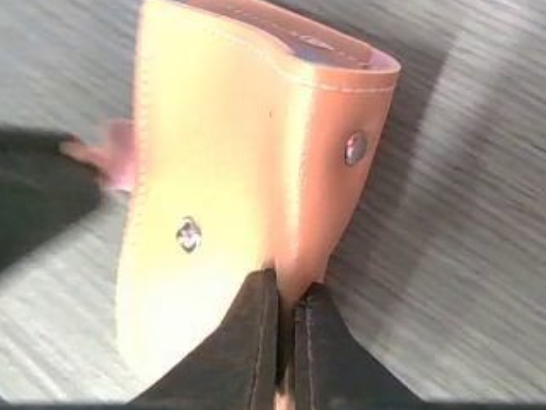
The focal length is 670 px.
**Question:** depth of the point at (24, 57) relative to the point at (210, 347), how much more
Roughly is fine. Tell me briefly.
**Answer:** About 11 centimeters further away.

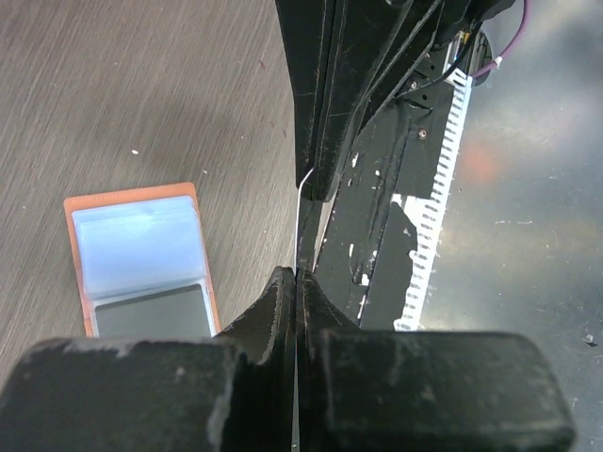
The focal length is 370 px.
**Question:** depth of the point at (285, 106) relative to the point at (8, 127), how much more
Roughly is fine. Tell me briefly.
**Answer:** About 8 centimeters further away.

